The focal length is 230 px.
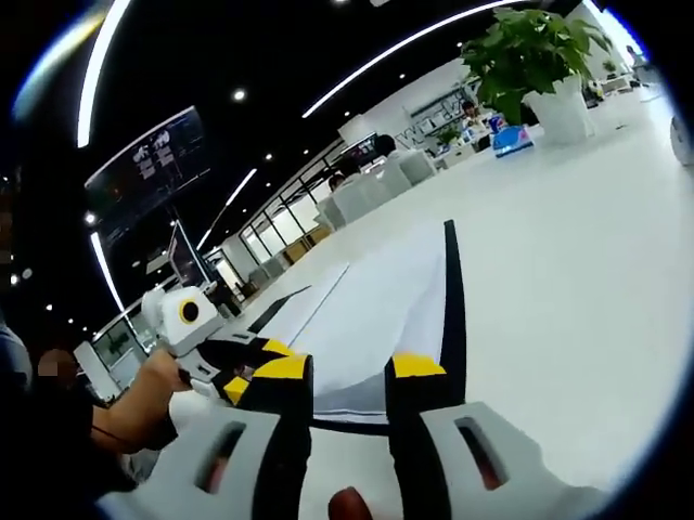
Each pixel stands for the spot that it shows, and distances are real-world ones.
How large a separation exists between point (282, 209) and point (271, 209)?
0.29 metres

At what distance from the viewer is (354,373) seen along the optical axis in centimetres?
15.7

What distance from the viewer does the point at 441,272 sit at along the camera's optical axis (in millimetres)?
216

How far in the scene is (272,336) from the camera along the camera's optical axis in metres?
0.35

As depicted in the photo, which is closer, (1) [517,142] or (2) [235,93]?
(1) [517,142]

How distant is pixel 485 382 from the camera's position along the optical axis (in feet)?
0.29

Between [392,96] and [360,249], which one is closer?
[360,249]

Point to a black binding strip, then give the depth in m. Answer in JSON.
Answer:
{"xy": [451, 303], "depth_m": 0.167}

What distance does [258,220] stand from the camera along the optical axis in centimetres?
516.6

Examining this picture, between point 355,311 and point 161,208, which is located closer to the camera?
point 355,311

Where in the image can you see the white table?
(564, 282)

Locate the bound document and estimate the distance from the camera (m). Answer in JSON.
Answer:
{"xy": [380, 314], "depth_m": 0.216}

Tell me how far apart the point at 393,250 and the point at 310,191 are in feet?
16.24

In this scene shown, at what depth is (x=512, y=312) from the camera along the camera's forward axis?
115 mm

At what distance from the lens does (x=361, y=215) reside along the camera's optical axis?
4.562 ft

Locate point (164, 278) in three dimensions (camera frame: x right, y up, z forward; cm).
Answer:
(-474.4, -58.3, 445.5)

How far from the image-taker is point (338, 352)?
19.6 centimetres

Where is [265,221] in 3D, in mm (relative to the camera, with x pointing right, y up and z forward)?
(-1990, 836, 5173)

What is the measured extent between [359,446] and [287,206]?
529.7 cm

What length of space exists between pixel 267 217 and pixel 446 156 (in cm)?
415.2
